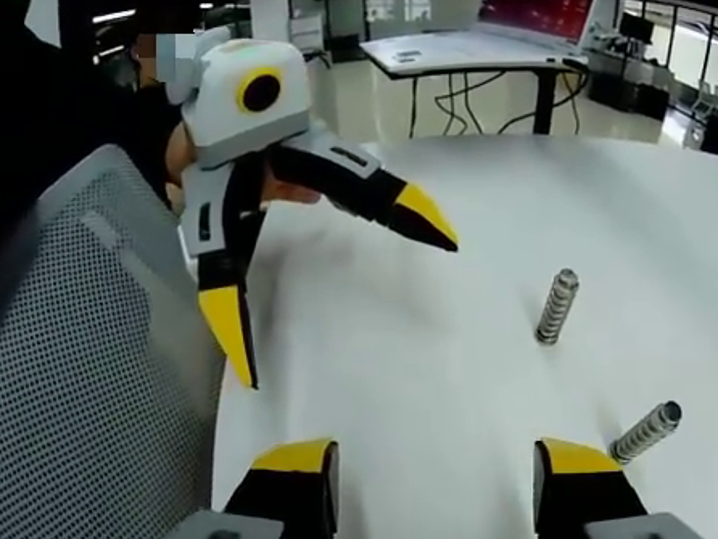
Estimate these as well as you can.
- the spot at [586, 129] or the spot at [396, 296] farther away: The spot at [586, 129].
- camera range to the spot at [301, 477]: 0.082 metres.
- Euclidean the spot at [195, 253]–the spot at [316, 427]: 0.118 metres.
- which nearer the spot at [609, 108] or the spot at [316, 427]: The spot at [316, 427].
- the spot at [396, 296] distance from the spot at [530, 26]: 0.461 metres.
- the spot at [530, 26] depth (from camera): 0.369 metres.
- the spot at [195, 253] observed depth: 0.171 metres.
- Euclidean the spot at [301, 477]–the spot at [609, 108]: 4.995 metres.
